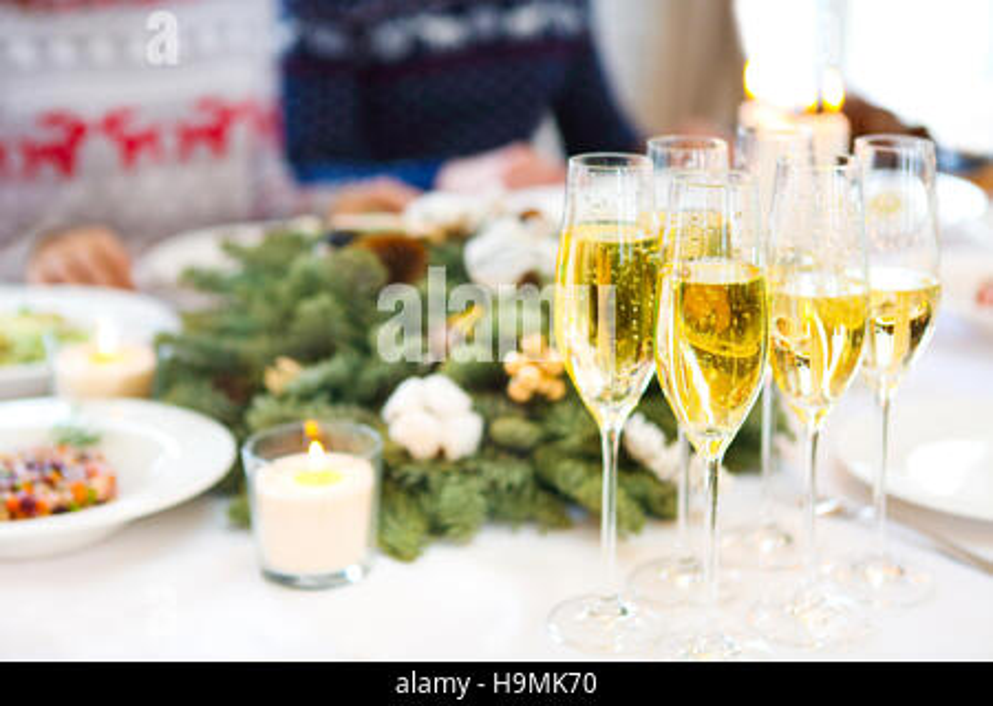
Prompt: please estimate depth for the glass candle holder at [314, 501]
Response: Maybe 894 millimeters.

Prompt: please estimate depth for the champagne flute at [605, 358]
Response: Maybe 815 millimeters.

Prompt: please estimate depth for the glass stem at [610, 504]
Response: Maybe 846 millimeters.

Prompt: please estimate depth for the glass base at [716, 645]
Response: Maybe 828 millimeters.

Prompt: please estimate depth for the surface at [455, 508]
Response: Maybe 929 millimeters.

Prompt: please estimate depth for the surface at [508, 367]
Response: Maybe 980 millimeters.

